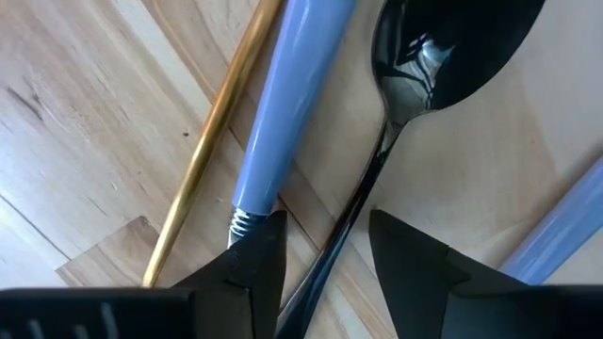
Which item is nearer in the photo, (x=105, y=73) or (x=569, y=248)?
(x=105, y=73)

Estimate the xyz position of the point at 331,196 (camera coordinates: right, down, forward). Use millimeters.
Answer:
(10, 9, 108)

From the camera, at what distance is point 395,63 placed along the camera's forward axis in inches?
3.63

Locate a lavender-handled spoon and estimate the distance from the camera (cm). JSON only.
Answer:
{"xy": [286, 104], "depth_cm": 9.5}

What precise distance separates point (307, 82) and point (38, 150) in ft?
0.31

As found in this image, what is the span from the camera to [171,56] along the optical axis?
95 millimetres

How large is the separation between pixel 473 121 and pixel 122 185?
124 mm

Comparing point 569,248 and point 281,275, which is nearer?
point 281,275

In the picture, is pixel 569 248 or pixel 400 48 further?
pixel 569 248

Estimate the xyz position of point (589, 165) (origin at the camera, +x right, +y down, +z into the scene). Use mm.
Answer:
(103, -2, 109)

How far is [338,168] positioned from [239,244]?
0.146 feet

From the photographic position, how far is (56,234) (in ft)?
0.36

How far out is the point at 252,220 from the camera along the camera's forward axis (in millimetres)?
103

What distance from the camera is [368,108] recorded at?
100mm

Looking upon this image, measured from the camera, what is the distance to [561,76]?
0.330ft

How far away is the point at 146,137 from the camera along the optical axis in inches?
4.01

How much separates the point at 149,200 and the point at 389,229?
82mm

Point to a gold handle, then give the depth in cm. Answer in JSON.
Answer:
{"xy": [212, 141], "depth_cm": 10.1}

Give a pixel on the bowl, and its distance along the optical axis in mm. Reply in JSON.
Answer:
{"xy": [443, 52], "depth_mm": 90}

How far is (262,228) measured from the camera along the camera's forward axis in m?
0.09
